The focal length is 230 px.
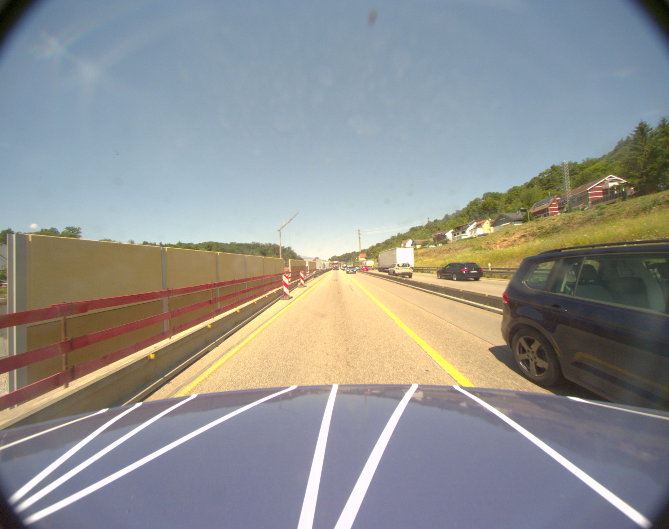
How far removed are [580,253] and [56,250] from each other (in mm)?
29057

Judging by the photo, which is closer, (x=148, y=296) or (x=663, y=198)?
(x=148, y=296)

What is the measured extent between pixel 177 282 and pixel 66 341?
5180mm

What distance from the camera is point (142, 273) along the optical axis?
32.7 ft

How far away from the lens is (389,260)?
39440 mm

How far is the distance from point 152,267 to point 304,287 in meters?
9.61

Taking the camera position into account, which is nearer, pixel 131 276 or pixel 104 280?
pixel 104 280

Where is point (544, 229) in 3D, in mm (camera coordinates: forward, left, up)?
(43375, -38602, 7000)

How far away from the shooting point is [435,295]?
10.9 metres

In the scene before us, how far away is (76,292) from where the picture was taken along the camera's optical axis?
743 centimetres

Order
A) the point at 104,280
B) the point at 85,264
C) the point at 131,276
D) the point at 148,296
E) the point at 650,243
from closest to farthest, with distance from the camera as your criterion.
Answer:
the point at 85,264, the point at 104,280, the point at 131,276, the point at 148,296, the point at 650,243

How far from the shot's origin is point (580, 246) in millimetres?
18295

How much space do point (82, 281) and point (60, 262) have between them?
828 millimetres

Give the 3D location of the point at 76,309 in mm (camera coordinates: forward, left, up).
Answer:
(7420, 8192, -1326)

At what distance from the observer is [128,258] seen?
9343 mm

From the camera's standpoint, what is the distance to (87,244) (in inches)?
311

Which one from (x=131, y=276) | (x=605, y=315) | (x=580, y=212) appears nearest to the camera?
(x=605, y=315)

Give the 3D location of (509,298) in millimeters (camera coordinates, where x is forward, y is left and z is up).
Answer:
(3484, -2579, -463)

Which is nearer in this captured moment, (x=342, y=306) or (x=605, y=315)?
(x=605, y=315)

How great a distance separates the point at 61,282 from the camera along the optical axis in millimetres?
7068

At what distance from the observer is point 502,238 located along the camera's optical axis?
4900 centimetres

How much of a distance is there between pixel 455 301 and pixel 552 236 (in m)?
43.2

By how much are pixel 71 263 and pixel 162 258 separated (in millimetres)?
3822
